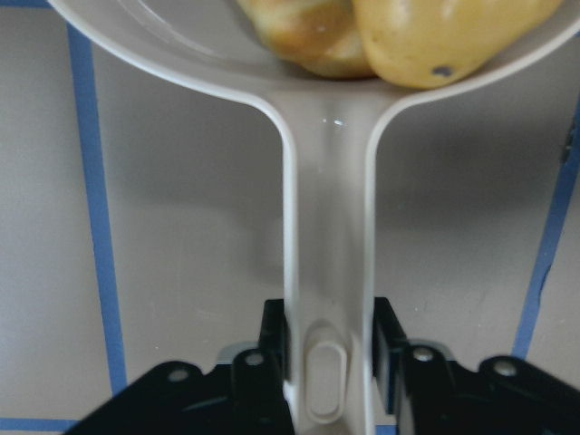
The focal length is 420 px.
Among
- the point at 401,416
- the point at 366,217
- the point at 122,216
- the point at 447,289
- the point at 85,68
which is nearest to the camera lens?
the point at 401,416

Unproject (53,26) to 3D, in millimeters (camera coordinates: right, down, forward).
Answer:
(-108, -84, 186)

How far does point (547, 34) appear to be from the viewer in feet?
0.46

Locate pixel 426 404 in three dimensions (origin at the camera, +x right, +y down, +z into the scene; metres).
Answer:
(0.025, 0.037, 0.083)

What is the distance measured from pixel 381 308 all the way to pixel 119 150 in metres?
0.14

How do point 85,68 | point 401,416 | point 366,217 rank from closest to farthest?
point 401,416
point 366,217
point 85,68

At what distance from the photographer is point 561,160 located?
0.700 ft

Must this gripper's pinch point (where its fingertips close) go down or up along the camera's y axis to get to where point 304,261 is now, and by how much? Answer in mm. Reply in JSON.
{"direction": "up", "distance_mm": 23}

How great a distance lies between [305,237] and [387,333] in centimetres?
4.0

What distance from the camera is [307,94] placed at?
0.457 ft

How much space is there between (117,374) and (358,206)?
0.19m

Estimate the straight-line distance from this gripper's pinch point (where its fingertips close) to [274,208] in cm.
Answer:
7.5

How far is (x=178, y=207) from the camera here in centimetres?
21.5

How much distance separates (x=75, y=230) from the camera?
8.55 inches

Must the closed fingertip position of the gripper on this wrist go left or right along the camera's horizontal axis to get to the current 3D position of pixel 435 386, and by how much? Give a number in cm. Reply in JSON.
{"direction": "right", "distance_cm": 1.8}

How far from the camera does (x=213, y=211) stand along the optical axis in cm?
21.6

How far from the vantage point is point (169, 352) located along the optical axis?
0.24 meters

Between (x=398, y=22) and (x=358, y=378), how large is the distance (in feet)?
0.37

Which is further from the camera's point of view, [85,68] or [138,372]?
[138,372]

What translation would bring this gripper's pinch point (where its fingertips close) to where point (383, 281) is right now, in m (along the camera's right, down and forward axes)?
(0.036, -0.003, 0.074)

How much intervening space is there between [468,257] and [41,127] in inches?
8.86

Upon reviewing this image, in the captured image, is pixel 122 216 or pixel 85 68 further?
pixel 122 216

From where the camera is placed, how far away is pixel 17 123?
19.9 centimetres

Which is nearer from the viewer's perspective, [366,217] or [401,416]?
[401,416]

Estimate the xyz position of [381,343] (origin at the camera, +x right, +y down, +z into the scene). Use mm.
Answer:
(26, 39, 129)

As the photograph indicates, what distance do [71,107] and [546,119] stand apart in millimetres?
227

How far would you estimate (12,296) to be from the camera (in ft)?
0.75
